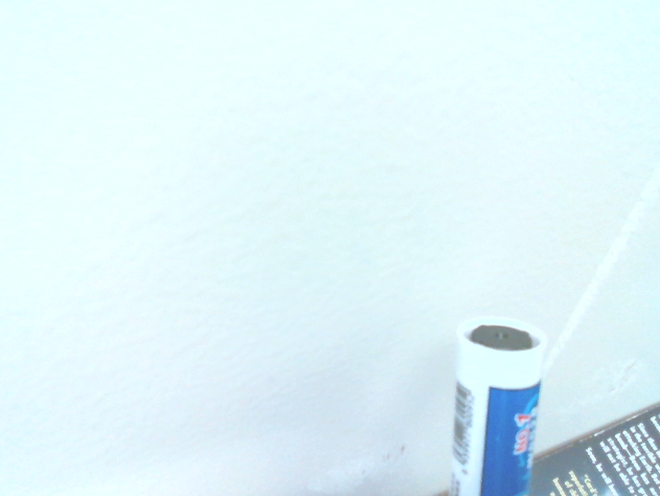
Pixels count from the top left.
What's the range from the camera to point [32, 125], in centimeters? 7.9 cm from the camera.
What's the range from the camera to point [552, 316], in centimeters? 18.4 cm from the camera.
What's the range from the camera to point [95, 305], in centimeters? 10.5 cm from the camera.
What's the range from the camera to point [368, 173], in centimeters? 10.8 cm from the camera.
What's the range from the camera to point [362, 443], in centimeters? 19.6 cm from the camera.
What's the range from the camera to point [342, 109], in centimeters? 9.6 cm from the camera.
